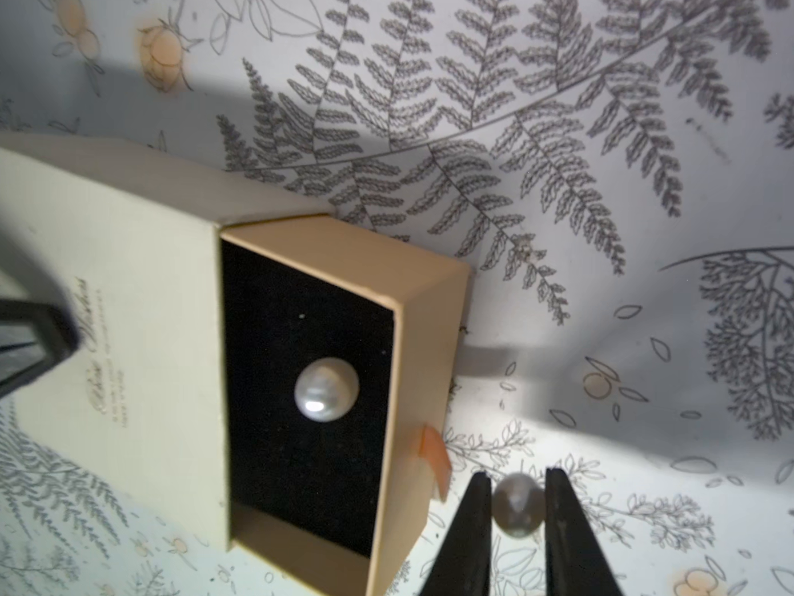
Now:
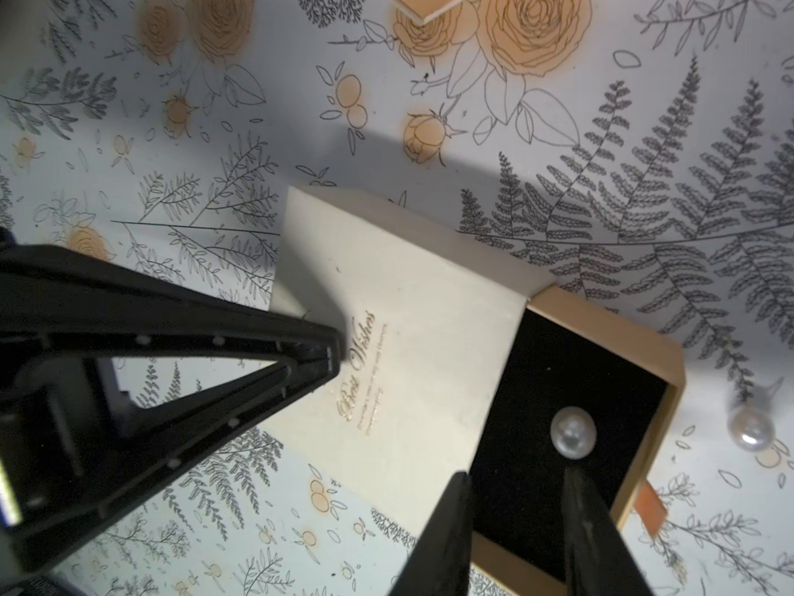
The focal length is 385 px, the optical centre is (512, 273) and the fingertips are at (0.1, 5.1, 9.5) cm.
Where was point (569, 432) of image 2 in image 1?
[314, 389]
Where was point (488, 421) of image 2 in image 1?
[230, 390]
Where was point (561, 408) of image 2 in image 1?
[312, 362]
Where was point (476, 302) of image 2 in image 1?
[170, 241]
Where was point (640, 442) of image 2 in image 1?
[389, 386]
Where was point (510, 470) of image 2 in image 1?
[296, 445]
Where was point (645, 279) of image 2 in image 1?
[429, 192]
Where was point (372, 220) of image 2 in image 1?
[43, 158]
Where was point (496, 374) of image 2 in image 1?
[215, 329]
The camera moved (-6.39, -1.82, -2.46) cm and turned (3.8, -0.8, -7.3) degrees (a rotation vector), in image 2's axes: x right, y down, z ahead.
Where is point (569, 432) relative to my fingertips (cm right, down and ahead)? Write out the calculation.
In image 1: (314, 389)
Lens distortion: small
Corrected for the turn = (314, 389) rotated by (-3.8, 0.8, 7.3) degrees = (302, 390)
Shift in x = 302 − 569 = -267 px
Pixels from centre = 302 − 512 = -210 px
Depth = (focal length × move right − pixels from centre × move ahead) ÷ shift = (385 × (-6.39) − (-210) × (-2.46)) ÷ (-267) = (-2460.15 − 516.6) ÷ (-267) = -2976.75 ÷ (-267) = 11.1 cm
Right of the camera ≈ 1.6 cm
Down from the camera ≈ 4.3 cm
Offset = (right, down, depth) − fingertips = (1.6, 4.3, 11.1) − (0.1, 5.1, 9.5) = (1.5, -0.8, 1.6) cm
Between the fingers? no
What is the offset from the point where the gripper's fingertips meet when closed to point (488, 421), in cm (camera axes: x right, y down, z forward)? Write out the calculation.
In image 1: (230, 390)
Lens distortion: small
Corrected for the turn = (230, 390) rotated by (-3.8, 0.8, 7.3) degrees = (219, 380)
Shift in x = 219 − 488 = -269 px
Pixels from centre = 219 − 512 = -293 px
Depth = (focal length × move right − pixels from centre × move ahead) ÷ shift = (385 × (-6.39) − (-293) × (-2.46)) ÷ (-269) = (-2460.15 − 720.78) ÷ (-269) = -3180.93 ÷ (-269) = 11.8 cm
Right of the camera ≈ -0.7 cm
Down from the camera ≈ 4.2 cm
Offset = (right, down, depth) − fingertips = (-0.7, 4.2, 11.8) − (0.1, 5.1, 9.5) = (-0.8, -0.9, 2.3) cm
Between the fingers? no
